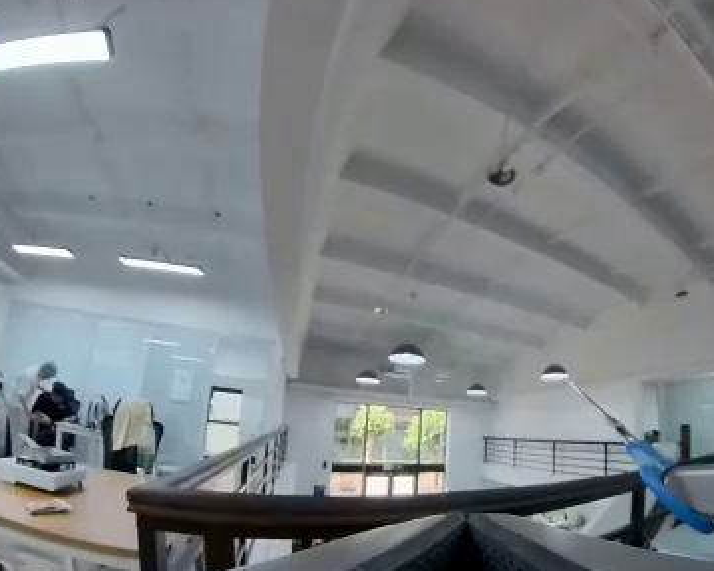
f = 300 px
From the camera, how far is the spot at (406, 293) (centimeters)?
543.9 centimeters
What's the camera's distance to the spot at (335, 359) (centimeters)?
671.9 centimeters
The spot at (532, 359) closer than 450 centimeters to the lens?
No
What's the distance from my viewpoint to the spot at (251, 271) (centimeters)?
534.1 centimeters
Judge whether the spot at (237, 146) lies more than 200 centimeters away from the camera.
Yes
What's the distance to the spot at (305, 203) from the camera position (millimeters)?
1590 millimeters
